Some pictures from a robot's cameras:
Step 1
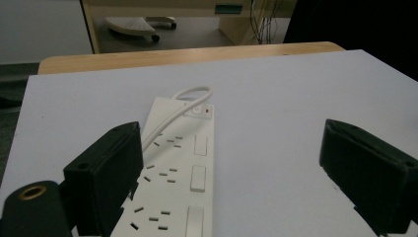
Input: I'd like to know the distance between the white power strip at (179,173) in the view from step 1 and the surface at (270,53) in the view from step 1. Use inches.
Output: Around 17.4 in, point to point.
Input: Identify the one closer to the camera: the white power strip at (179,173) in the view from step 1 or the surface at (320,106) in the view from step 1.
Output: The white power strip at (179,173) in the view from step 1 is closest.
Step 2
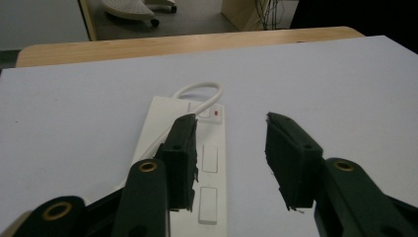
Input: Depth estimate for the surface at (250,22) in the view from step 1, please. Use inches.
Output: Approximately 65.1 in.
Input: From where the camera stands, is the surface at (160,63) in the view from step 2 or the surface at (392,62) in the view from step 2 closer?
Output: Closer: the surface at (160,63) in the view from step 2
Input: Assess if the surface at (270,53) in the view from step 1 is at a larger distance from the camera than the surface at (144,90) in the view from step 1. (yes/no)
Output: Yes
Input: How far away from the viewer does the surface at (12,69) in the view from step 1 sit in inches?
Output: Somewhere near 51.6 in.
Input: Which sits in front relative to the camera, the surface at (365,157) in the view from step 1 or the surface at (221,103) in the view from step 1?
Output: The surface at (365,157) in the view from step 1 sits closer.
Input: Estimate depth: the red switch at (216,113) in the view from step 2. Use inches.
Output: Close to 9.5 in.
